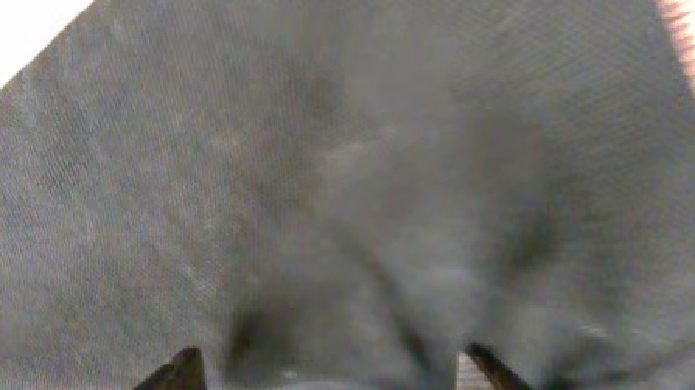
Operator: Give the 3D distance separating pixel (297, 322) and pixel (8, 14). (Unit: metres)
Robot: 0.092 m
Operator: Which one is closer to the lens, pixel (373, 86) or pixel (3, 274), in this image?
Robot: pixel (373, 86)
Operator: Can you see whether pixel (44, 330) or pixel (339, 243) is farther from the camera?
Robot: pixel (44, 330)
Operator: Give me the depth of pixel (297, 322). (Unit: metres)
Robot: 0.114 m
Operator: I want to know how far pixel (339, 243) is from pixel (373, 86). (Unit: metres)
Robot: 0.033 m
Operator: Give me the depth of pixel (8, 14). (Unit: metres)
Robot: 0.107 m
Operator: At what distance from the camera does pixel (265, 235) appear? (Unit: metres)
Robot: 0.109 m
